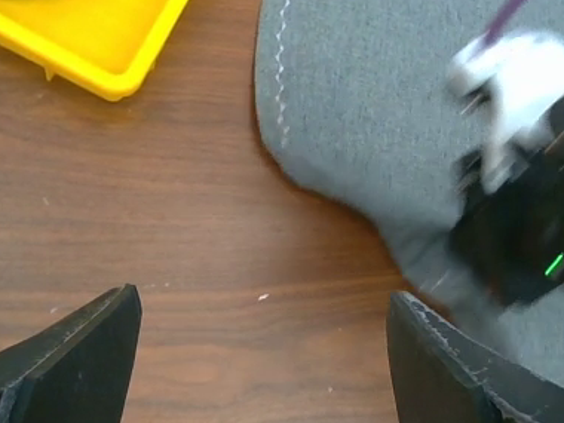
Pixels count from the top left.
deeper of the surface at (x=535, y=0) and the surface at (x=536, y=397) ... surface at (x=535, y=0)
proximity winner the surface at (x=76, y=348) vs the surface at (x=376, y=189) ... surface at (x=76, y=348)
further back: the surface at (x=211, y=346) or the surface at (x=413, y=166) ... surface at (x=413, y=166)
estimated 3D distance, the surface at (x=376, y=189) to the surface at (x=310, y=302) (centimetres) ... 11.2
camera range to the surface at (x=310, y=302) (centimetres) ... 45.7
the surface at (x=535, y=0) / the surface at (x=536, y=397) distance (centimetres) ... 60.1
